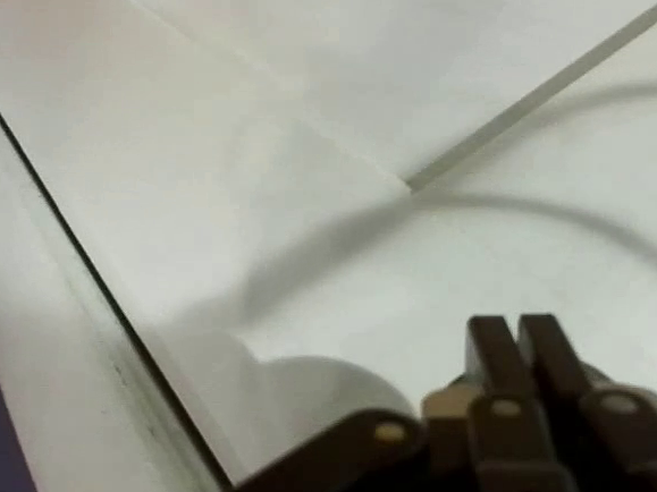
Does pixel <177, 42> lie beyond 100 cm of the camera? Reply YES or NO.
NO
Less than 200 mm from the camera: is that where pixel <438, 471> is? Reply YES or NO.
YES
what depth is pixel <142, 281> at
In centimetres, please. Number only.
36.8
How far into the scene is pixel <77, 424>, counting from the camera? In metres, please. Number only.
0.289
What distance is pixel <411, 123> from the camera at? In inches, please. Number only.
15.8
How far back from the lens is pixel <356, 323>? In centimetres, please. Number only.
30.0
